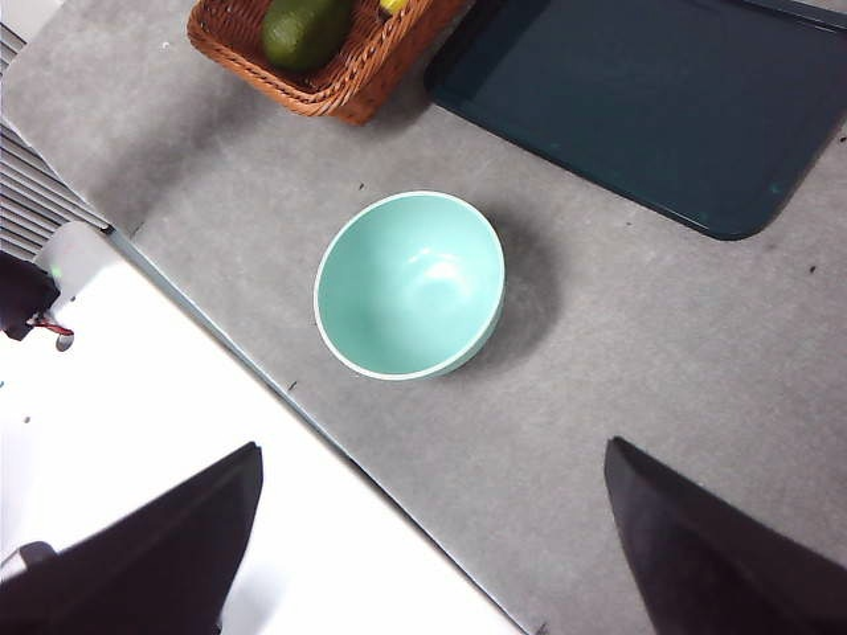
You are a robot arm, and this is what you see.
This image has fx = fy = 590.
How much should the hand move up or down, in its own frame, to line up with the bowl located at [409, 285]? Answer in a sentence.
The TCP, moving up or down in the gripper frame to center on the bowl located at [409, 285], needs to go 0.05 m down.
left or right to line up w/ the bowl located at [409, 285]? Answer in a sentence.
To grasp the bowl, the jaws have to slide left.
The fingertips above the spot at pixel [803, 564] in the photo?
Yes.
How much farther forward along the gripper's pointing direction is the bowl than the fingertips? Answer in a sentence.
The approach-axis offset between the TCP and the bowl is 0.28 m.
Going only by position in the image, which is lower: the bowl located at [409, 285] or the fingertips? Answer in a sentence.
In the image, the fingertips appear lower than the bowl located at [409, 285].
